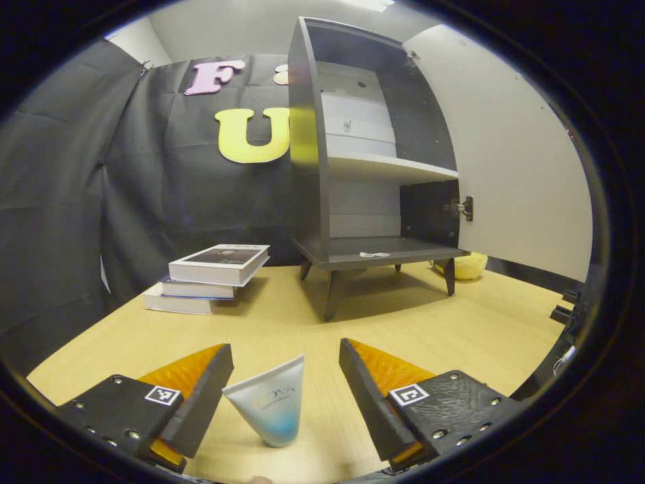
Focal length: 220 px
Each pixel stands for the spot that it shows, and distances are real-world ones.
Report the point-to-point distance between the spot at x=412, y=105 and the spot at x=240, y=307.
1040 millimetres

Report the point-to-point distance between the spot at x=201, y=330 and the spot at x=245, y=372.
179 millimetres

Report the point-to-point distance between the spot at x=322, y=286 and the spot at x=271, y=175.
600 millimetres

Can you tell me whether the spot at x=240, y=307 or the spot at x=322, y=286 is closer to the camera?
the spot at x=240, y=307

Quick one: depth of the spot at x=245, y=372?
293 millimetres

Need the closer of the spot at x=271, y=175 and the spot at x=412, y=105 to the camera.
the spot at x=412, y=105

From the camera, how far is the spot at x=454, y=210?
560 millimetres

